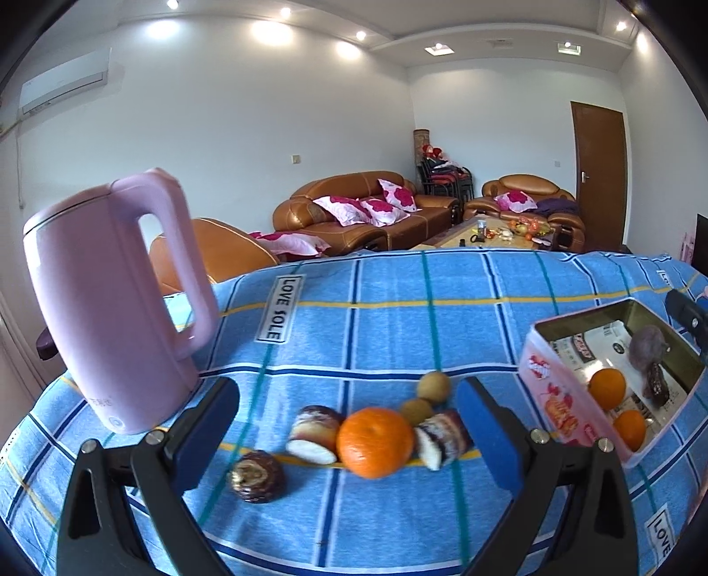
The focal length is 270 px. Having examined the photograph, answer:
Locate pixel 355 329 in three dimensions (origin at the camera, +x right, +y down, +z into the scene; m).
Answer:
(0.009, 0.025, 0.257)

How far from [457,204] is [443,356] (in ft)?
11.288

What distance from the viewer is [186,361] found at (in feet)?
0.761

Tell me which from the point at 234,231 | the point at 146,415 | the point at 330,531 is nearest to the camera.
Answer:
the point at 330,531

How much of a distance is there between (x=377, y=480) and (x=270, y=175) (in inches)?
100.04

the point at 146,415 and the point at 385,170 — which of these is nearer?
the point at 146,415

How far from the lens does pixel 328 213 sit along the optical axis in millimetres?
2218

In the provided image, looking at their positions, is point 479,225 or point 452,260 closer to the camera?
point 452,260

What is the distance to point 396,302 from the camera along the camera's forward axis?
0.273 metres

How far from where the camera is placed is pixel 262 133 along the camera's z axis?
2.021 meters

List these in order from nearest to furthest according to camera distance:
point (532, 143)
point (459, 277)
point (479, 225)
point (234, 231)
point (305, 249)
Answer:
1. point (459, 277)
2. point (234, 231)
3. point (305, 249)
4. point (479, 225)
5. point (532, 143)

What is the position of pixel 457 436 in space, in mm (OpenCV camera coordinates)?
(65, 78, 136)

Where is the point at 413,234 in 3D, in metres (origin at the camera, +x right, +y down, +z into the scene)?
(0.597, -0.610, 2.310)

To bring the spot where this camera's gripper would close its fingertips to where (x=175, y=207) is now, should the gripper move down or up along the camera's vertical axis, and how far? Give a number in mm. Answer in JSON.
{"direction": "up", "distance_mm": 106}

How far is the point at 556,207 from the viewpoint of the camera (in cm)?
234.4

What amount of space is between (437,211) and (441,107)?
2.179 meters

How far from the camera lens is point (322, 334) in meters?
0.253

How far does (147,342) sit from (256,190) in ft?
7.600

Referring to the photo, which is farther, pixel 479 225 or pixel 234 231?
pixel 479 225

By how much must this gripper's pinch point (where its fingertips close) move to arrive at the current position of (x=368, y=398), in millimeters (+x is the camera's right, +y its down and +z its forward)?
(18, 41, 74)

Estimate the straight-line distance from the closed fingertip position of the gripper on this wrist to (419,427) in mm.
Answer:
64

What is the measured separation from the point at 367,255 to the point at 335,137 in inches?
115.02

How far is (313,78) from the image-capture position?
218.3 cm

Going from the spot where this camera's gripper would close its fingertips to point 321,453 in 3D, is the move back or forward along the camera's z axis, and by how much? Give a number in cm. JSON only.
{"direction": "forward", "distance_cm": 1.9}

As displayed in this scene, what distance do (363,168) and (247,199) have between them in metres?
1.606

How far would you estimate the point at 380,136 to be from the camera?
315.3 centimetres

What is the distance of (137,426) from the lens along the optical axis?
177mm
